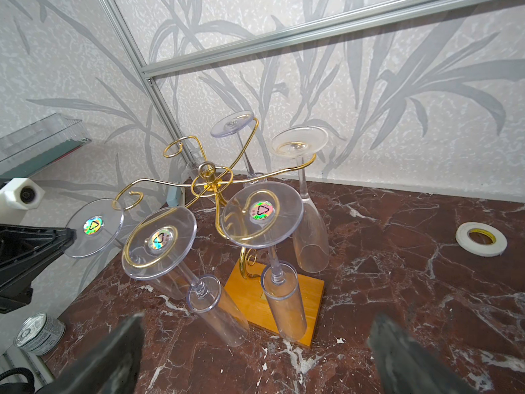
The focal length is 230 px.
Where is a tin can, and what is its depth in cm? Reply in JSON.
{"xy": [40, 334], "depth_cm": 53.6}
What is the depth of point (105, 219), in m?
0.263
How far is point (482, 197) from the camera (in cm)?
52.7
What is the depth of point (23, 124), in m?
0.581
